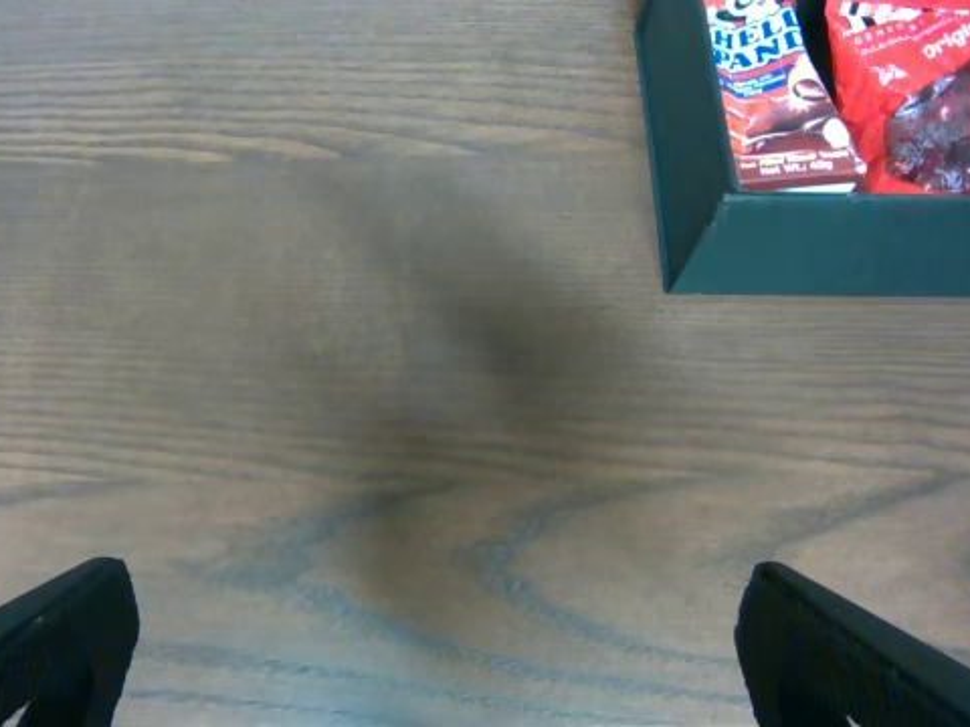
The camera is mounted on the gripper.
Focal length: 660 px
The red snack bag near (926, 87) sits on which side of the fingers, left or right?
=> right
How far does the camera sit from the red snack bag near (926, 87)? Measure in cm. Number only.
=> 31.3
Is the separation between the box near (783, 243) and the tool tip below 20 cm?
=> Nope
